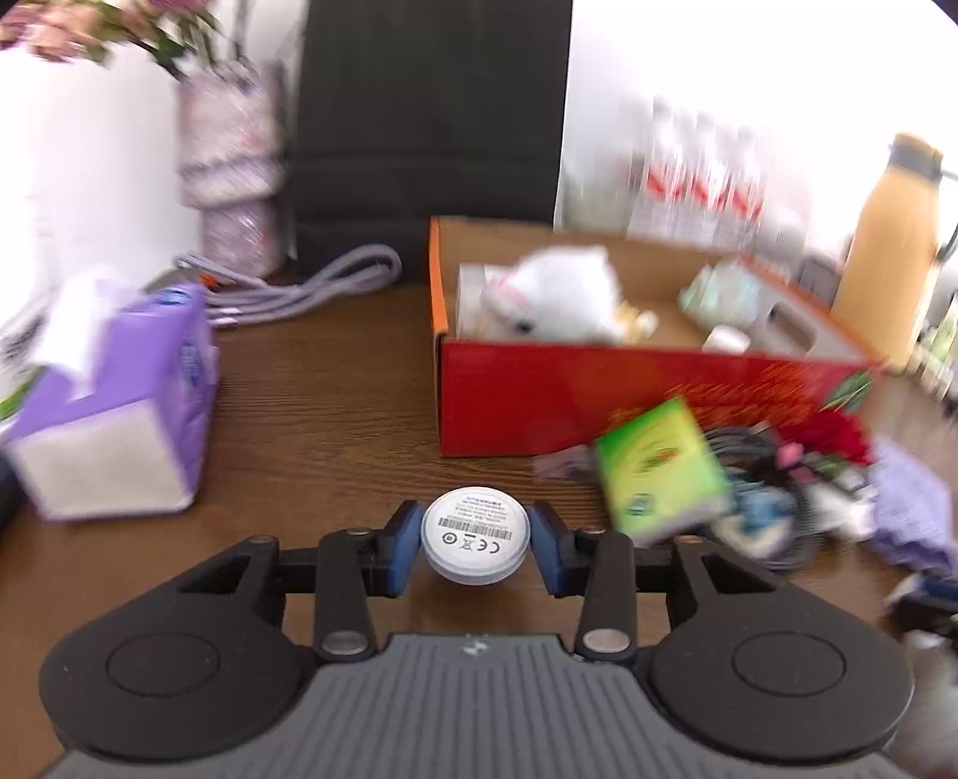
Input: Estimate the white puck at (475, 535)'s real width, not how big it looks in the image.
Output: Approx. 1.3 inches
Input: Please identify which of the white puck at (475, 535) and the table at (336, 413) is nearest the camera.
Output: The white puck
